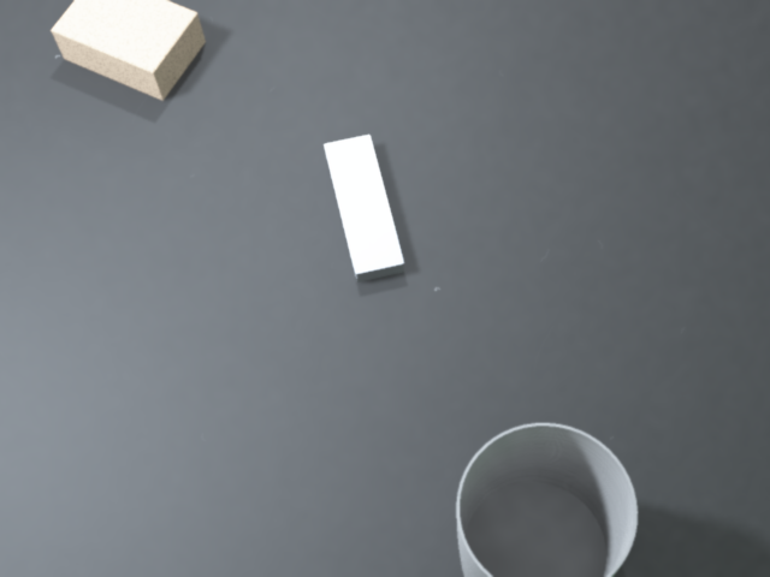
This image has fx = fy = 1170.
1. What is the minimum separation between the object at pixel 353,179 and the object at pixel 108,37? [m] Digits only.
0.124
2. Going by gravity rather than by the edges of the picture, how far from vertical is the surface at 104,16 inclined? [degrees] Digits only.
90
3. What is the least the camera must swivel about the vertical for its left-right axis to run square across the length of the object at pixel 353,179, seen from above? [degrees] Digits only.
8
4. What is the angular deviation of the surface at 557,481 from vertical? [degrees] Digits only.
4
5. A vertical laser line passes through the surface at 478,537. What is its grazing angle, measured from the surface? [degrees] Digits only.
90
